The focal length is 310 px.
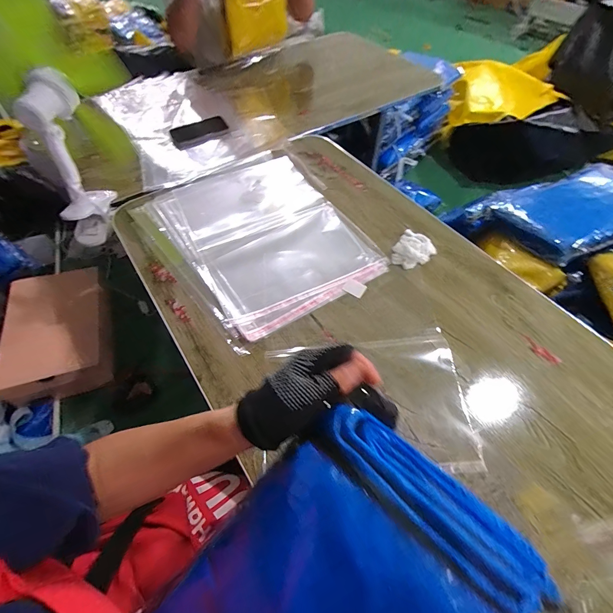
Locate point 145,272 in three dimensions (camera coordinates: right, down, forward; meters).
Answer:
(-0.317, -0.066, 0.619)

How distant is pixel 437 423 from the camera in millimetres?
459

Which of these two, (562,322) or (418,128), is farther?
(418,128)

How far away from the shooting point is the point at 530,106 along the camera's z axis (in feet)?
4.974

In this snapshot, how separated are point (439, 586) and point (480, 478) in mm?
228

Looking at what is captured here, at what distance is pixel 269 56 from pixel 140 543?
148.1 centimetres

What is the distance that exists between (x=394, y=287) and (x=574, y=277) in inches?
16.45

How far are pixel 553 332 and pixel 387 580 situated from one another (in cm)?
50.3

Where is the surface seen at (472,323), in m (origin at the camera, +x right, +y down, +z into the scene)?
(0.295, 0.030, 0.557)

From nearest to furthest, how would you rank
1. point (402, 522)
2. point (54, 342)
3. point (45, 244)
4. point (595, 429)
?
point (402, 522) < point (595, 429) < point (54, 342) < point (45, 244)

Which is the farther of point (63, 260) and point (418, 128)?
point (418, 128)

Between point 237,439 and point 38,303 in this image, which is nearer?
point 237,439

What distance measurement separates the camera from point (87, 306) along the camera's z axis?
982mm

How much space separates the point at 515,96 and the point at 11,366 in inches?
90.79

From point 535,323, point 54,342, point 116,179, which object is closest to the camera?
point 535,323

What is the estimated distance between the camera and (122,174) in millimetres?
812

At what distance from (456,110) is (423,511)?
1927 millimetres

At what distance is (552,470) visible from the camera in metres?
0.422

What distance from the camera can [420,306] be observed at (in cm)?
57.4

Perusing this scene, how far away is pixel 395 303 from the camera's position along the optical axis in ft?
1.887

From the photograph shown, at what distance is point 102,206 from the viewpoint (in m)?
0.724

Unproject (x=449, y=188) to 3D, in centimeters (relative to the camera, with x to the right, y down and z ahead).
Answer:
(76.3, -63.1, 167.5)

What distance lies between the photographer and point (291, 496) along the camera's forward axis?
0.264 metres
